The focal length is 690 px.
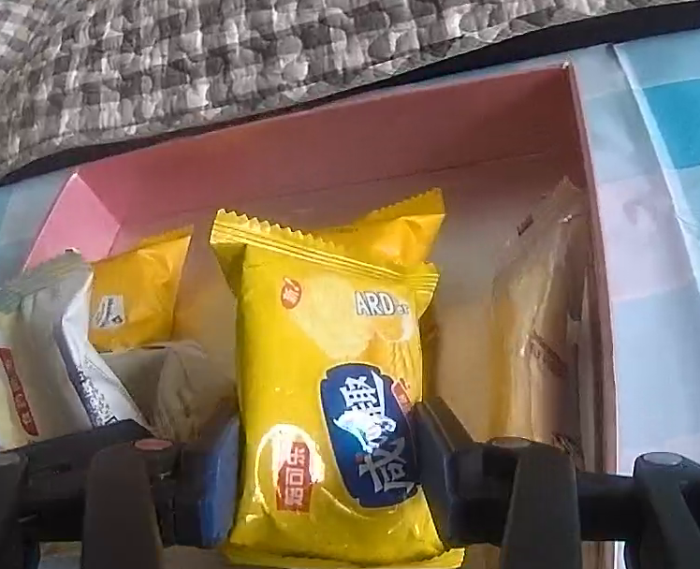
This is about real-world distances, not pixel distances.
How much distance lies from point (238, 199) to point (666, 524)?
0.287 meters

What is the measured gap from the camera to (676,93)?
11.23 inches

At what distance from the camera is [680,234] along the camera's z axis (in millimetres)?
241

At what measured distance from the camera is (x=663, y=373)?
8.38 inches

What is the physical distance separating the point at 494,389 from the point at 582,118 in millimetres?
102

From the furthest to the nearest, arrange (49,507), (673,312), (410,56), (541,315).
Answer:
(410,56), (673,312), (541,315), (49,507)

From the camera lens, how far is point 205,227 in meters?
0.335

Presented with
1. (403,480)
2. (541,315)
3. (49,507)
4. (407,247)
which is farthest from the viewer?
(541,315)

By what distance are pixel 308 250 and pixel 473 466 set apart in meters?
0.074

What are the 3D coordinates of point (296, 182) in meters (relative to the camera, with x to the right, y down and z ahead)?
(-0.025, -0.047, 0.320)

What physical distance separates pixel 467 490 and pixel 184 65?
350 mm

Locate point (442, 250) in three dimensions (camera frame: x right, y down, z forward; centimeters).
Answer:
(3.7, -1.4, 27.7)

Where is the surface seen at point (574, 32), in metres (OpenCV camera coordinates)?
(0.114, -0.126, 0.323)

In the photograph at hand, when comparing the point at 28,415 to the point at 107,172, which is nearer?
the point at 28,415

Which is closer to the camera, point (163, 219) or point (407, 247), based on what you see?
point (407, 247)

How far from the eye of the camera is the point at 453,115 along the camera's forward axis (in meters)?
0.277

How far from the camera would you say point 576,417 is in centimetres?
17.6

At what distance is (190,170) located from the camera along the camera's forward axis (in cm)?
32.6

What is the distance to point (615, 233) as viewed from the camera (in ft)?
0.828

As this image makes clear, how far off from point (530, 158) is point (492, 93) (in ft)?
0.115

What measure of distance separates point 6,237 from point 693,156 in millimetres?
391

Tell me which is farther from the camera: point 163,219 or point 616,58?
point 163,219

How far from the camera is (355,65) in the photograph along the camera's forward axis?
351mm
